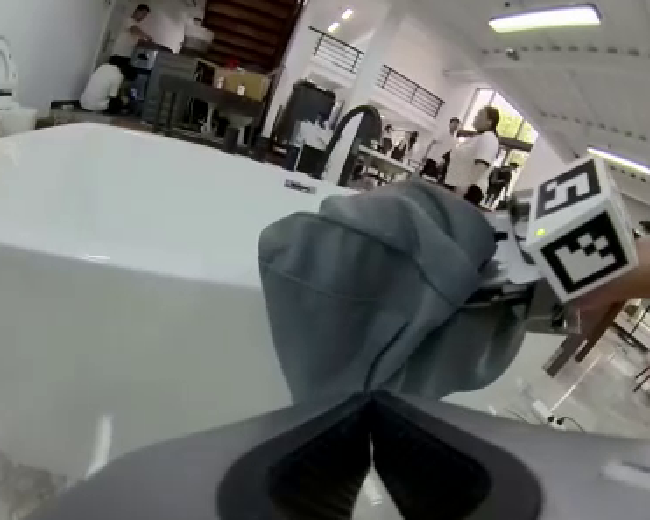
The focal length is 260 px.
Find the distance between the spot at pixel (184, 424) and the camera.
=> ~0.305 metres.
Find the distance between the spot at pixel (228, 295) and the camera.
=> ~0.229 metres.
Find the distance between the spot at pixel (219, 86) and the camera.
=> ~2.469 metres.
Find the distance between the spot at pixel (589, 286) and the camera.
=> ~0.135 metres.
Find the distance between the spot at pixel (389, 88) and the camera.
=> ~6.984 metres.
Find the distance between the spot at pixel (552, 119) and the camera.
=> ~3.357 metres.
Give me the depth of the spot at pixel (254, 284).
=> ~0.236 metres.
